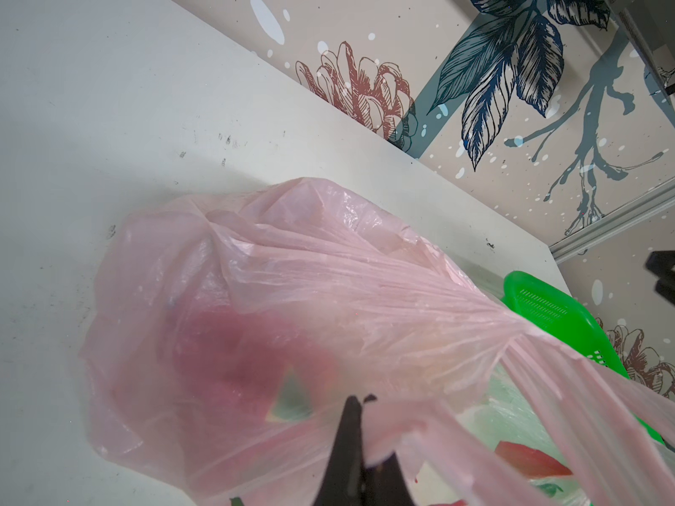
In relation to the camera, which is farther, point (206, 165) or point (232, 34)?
point (232, 34)

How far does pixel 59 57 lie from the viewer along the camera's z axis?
296 millimetres

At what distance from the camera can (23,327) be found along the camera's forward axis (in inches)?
7.62

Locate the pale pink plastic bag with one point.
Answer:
(284,271)

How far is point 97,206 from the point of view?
0.815 ft

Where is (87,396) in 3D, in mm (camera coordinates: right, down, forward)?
(-154, 83, 191)

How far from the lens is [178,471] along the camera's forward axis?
0.18m

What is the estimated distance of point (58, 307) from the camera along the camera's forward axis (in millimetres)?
206

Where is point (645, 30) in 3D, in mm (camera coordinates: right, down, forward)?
(365, -247, 303)

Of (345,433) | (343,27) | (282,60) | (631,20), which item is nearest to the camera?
(345,433)

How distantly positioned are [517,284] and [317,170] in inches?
12.47

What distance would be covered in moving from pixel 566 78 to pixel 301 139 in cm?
51.1

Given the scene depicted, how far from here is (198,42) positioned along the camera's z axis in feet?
1.37

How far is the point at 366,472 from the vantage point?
67 mm

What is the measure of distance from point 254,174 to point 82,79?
17.5 centimetres

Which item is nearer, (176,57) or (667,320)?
(176,57)

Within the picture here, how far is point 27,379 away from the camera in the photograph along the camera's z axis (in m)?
0.18

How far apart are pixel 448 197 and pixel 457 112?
0.16 meters
